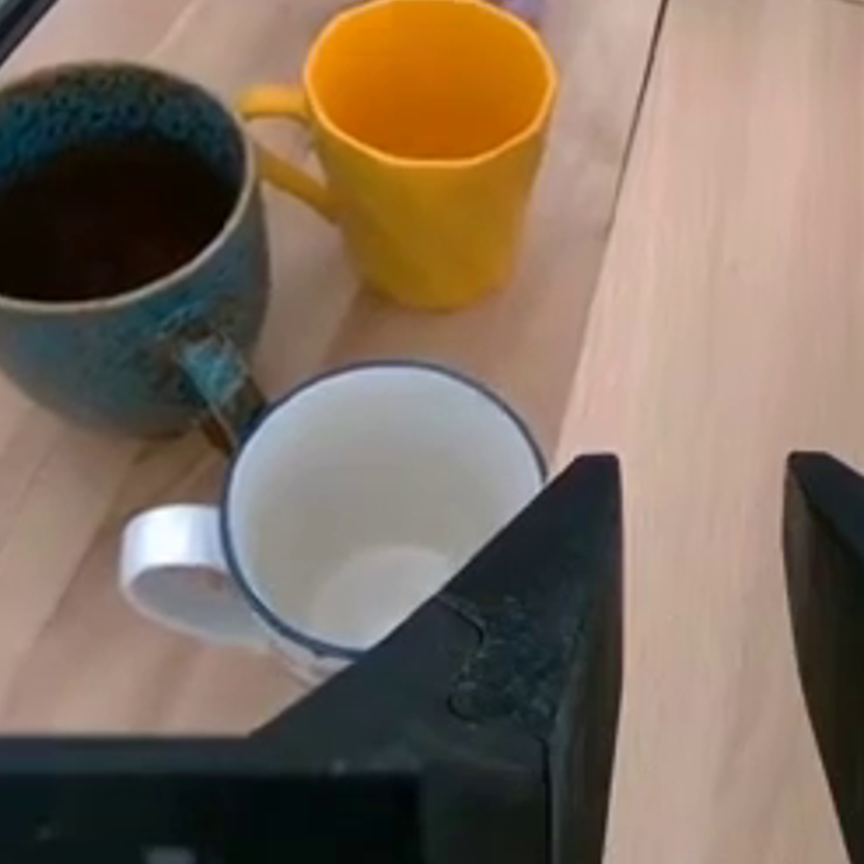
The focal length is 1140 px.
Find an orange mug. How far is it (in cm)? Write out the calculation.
Position in the image: (425, 99)
Edge pixels: (327, 29), (521, 230)
Apparent span = sqrt((521 - 327)^2 + (230 - 29)^2) = 279 px
Actual span ≈ 10.2 cm
Depth = focal length * actual span / apparent span = 1140 * 10.2 / 279 = 41.7 cm
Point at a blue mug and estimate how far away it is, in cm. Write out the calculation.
Position in the image: (106, 138)
Edge pixels: (76, 418), (99, 66)
Apparent span = sqrt((99 - 76)^2 + (418 - 66)^2) = 353 px
Actual span ≈ 11.5 cm
Depth = focal length * actual span / apparent span = 1140 * 11.5 / 353 = 37.1 cm
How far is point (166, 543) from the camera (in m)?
0.29
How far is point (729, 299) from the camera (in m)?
0.30
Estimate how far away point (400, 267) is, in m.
0.44
